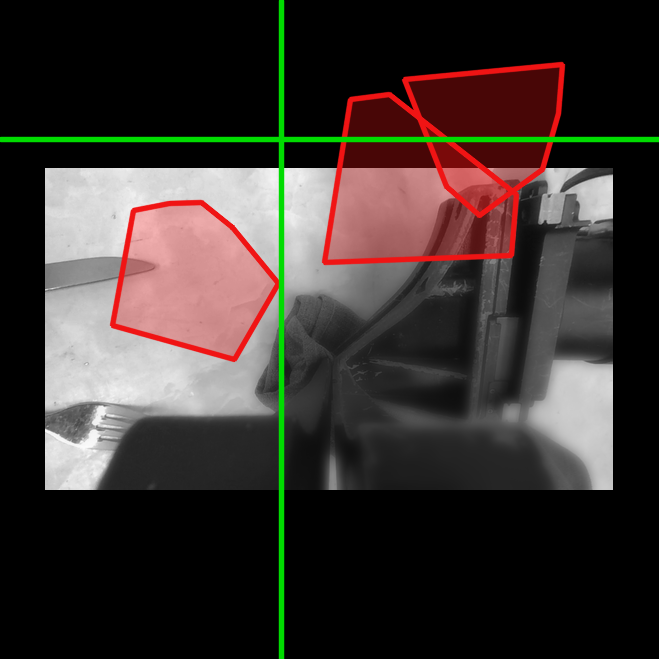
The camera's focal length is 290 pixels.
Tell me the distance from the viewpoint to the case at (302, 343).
15.6 centimeters
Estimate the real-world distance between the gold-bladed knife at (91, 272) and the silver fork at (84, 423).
7.8 centimeters
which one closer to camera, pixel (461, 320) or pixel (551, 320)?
pixel (551, 320)
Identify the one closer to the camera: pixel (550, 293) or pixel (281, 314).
pixel (550, 293)
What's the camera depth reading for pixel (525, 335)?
11.4 centimeters
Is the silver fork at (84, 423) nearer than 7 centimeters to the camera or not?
no
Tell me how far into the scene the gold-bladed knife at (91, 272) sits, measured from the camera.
14.9 centimeters
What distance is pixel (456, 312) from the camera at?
13.0 centimeters
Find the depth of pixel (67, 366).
14.8 centimeters
